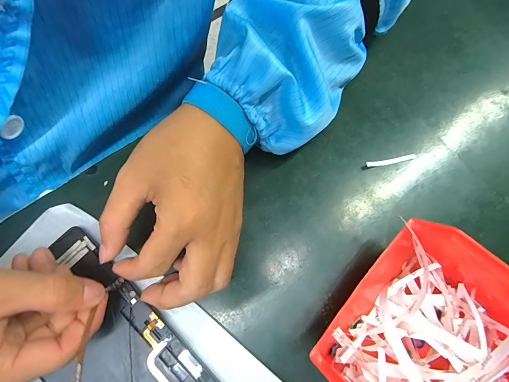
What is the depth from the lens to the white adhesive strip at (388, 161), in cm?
26.1
